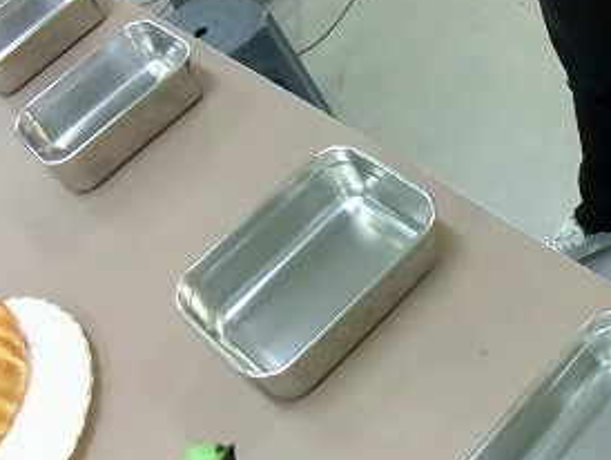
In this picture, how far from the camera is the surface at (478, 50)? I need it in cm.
208.0 cm
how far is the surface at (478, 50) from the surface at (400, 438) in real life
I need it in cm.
172.2 cm
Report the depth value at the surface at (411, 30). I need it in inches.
87.5 in
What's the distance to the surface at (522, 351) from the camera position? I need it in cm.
53.0 cm
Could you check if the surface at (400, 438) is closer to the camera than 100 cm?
Yes
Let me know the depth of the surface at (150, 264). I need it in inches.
27.6 in
